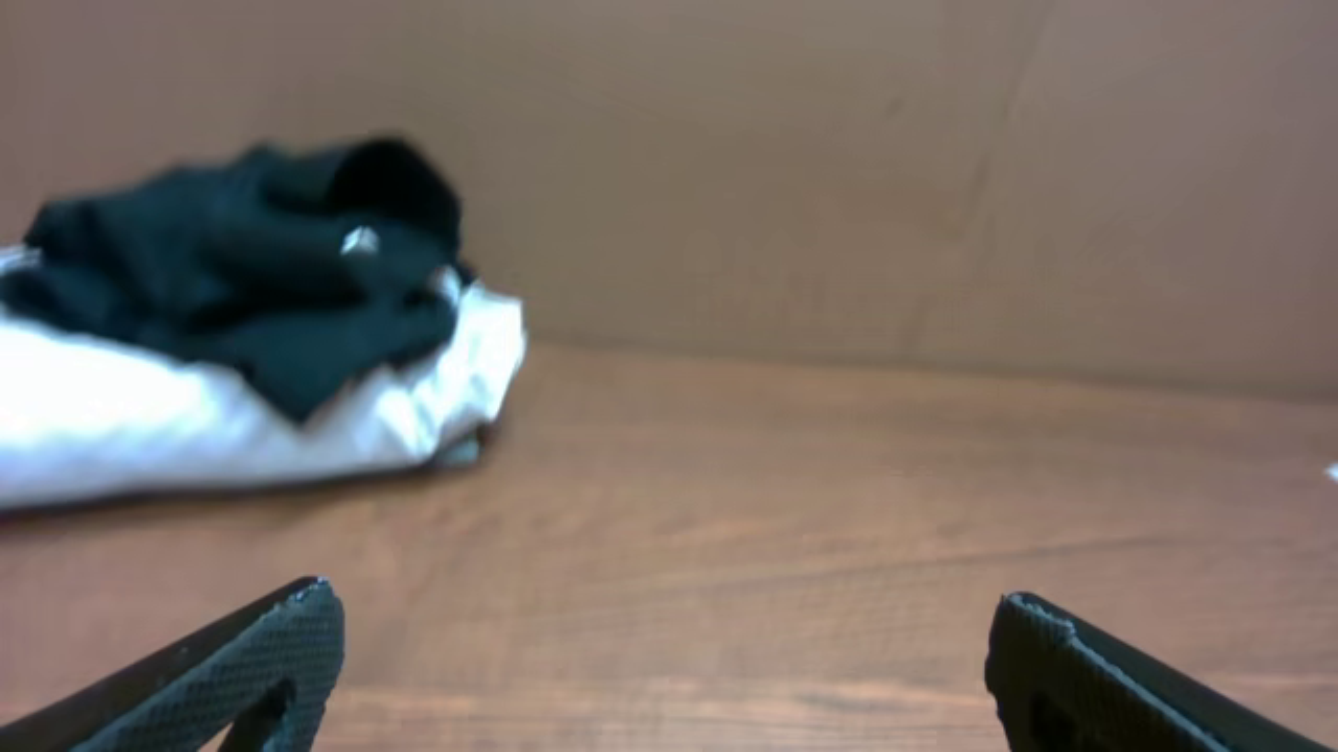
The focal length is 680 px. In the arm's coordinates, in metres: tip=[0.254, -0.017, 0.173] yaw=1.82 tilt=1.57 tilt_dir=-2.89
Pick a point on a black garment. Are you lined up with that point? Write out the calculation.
Black garment: at (197, 268)
Going straight down, the gripper lands: below the picture
Error right in the picture ≈ -0.235 m
Error up in the picture ≈ 0.263 m
Picture right, in the arm's axes = (cos(yaw), sin(yaw)) = (cos(1.82), sin(1.82)) = (-0.247, 0.969)
Picture up, in the arm's axes = (-sin(yaw), cos(yaw)) = (-0.969, -0.247)
Move = error right × picture right + error up × picture up = -0.235 × (-0.247, 0.969) + 0.263 × (-0.969, -0.247) = (-0.197, -0.293) m
New position = tip + move = (0.254, -0.017) + (-0.197, -0.293) = (0.057, -0.310) m
Length of the move = √((-0.197)² + (-0.293)²) = 0.353 m
Lined up (within 0.02 m)? 0.353 ≥ 0.02, so no
